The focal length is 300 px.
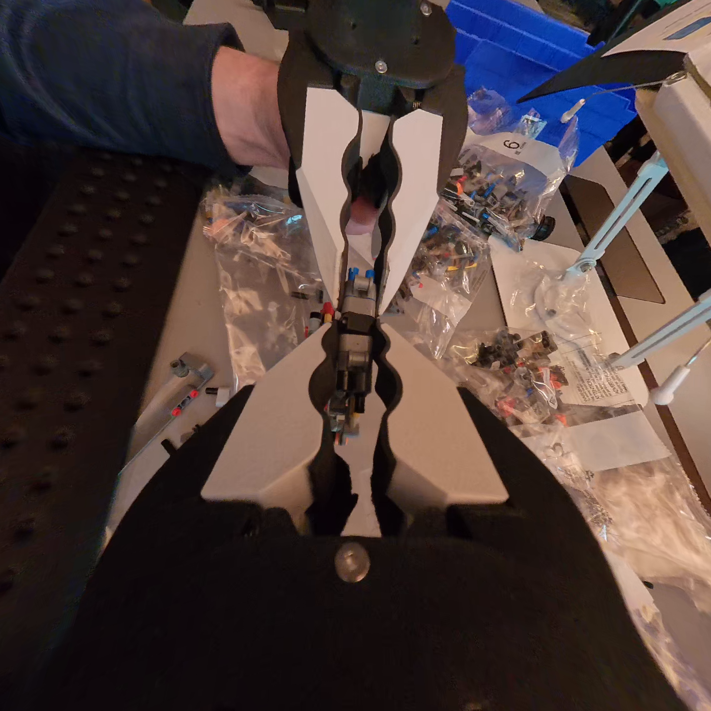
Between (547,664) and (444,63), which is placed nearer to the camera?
(547,664)

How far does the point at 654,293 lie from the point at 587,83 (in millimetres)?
293

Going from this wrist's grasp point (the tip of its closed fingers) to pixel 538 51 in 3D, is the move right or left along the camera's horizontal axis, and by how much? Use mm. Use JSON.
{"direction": "right", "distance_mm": 325}

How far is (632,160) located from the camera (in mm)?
1903

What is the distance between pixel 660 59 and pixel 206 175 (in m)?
0.431

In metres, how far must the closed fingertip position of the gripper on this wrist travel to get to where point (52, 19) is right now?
0.297

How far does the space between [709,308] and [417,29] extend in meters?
0.270

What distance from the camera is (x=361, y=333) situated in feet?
0.431

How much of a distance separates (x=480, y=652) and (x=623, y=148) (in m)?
2.937

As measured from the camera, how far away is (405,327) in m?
0.289

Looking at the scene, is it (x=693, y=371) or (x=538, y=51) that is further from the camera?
(x=538, y=51)

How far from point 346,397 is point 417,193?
10.1 cm

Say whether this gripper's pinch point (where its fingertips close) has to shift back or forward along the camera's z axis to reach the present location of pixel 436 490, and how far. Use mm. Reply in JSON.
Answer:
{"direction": "back", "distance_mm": 88}

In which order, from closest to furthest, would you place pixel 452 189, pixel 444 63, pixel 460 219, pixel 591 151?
pixel 444 63
pixel 460 219
pixel 452 189
pixel 591 151

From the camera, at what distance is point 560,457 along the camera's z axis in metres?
0.245

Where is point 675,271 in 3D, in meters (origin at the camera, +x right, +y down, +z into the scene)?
(0.501, -0.131, 0.468)

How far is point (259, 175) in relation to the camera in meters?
0.299

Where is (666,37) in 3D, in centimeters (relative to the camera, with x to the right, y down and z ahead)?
(30.0, -30.7, 28.8)

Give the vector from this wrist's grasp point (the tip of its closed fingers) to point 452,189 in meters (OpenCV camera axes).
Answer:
(0.124, -0.198, 0.229)

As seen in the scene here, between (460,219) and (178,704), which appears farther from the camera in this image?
(460,219)

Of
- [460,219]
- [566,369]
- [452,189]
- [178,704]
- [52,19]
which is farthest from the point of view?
[452,189]

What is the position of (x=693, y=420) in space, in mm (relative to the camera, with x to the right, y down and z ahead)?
(386, 74, 340)

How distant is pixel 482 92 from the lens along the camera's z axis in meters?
0.412

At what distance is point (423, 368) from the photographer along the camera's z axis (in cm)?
10.2

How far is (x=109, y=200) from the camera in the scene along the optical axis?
0.242 metres

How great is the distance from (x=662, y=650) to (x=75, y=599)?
0.362 m

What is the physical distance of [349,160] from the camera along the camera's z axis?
14.5cm
